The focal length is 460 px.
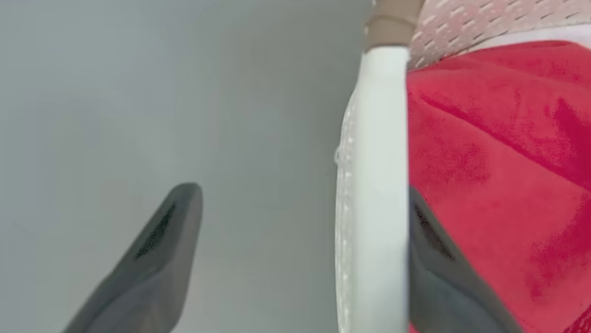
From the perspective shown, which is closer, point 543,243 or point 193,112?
point 543,243

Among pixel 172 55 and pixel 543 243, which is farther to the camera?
pixel 172 55

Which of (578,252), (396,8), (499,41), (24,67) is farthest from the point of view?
(24,67)

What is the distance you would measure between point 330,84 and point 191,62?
6.9cm

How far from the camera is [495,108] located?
0.157 meters

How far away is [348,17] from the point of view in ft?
0.761

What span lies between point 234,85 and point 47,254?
0.123 m

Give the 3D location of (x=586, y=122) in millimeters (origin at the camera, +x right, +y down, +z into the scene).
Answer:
(99, -15, 157)

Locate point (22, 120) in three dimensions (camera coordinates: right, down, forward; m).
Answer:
(-0.132, -0.023, 0.216)

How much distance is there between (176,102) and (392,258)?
0.165 meters

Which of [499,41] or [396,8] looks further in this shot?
[499,41]

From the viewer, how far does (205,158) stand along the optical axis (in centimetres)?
22.5

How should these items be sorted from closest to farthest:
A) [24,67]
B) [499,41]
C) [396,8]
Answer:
[396,8], [499,41], [24,67]

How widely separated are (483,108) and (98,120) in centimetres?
17.1

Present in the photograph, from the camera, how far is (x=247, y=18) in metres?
0.227

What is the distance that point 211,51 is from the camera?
0.740ft

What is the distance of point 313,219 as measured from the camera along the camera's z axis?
0.754 feet

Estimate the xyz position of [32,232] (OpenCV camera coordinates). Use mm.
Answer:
(-127, 32, 216)

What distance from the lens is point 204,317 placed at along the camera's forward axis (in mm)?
225

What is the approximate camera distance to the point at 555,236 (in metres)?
0.150

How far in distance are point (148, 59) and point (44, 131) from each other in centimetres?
6.1

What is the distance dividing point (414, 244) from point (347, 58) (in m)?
0.163

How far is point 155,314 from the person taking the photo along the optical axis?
0.078 meters
